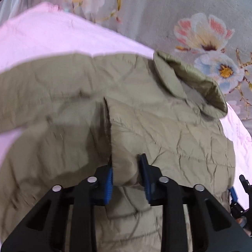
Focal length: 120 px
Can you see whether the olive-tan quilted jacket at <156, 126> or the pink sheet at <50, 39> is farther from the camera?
The pink sheet
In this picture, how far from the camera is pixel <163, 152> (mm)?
154 mm
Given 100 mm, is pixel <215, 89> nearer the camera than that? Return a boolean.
False
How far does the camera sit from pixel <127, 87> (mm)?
202 mm
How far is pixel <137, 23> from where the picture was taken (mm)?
297 mm
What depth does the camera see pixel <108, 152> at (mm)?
134 mm
